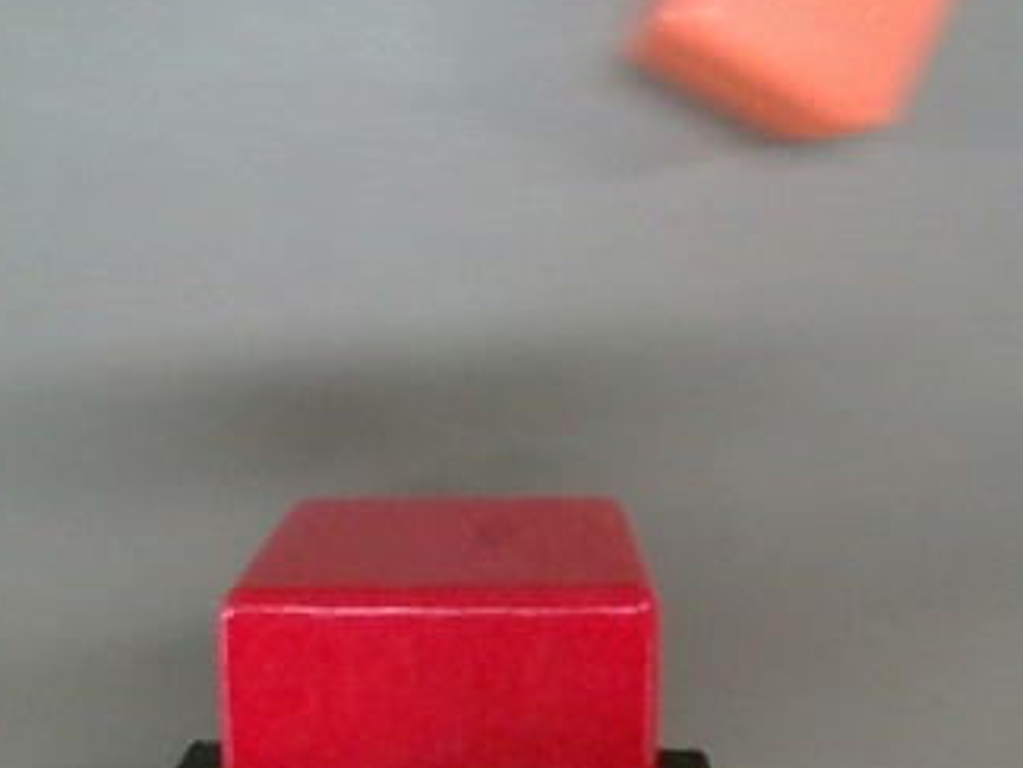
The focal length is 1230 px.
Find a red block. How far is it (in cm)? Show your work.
Position in the image: (437, 658)
Opposite edges: (225, 749), (655, 749)
Apparent span = 655 − 225 = 430 px
Actual span ≈ 5.0 cm
Distance from the camera = focal length × actual span / apparent span = 1230 × 5.0 / 430 = 14.3 cm
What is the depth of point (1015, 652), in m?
0.330
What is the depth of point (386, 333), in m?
0.296
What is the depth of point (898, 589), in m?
0.323
